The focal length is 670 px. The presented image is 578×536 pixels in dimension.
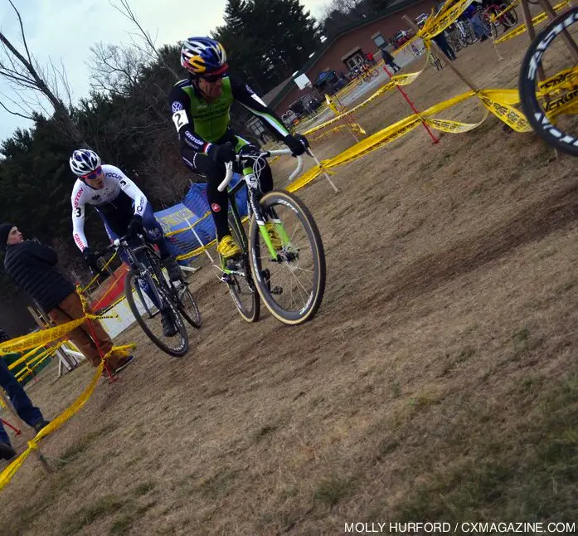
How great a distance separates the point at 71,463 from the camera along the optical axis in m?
6.79

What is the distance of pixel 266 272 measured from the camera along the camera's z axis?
6414mm

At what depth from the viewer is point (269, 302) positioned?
21.1 ft

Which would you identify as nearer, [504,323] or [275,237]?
[504,323]

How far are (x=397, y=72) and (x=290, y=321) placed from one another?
114ft

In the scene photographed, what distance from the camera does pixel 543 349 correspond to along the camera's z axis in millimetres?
3408

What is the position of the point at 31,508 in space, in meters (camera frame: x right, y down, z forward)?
(-2.32, 2.16, 6.05)

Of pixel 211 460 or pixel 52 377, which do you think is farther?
pixel 52 377

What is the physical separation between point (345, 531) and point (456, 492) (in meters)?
0.53

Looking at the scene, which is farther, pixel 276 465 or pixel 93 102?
pixel 93 102

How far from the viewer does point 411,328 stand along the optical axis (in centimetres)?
473

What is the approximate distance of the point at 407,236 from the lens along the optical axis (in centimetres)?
776

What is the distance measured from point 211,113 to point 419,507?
491cm

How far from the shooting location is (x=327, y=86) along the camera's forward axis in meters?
66.4

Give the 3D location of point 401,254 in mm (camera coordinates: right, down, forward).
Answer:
(1199, -145, 7145)

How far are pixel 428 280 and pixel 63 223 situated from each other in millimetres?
50289

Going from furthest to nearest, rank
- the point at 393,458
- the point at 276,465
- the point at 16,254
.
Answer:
the point at 16,254, the point at 276,465, the point at 393,458

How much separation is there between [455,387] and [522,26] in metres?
17.9

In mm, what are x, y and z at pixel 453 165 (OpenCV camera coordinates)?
(2299, -1434, 9414)

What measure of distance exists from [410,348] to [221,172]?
2.93 meters

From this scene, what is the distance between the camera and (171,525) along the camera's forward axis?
394 cm

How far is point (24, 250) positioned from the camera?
9219 mm

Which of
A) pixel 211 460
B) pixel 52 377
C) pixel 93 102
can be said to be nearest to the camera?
pixel 211 460
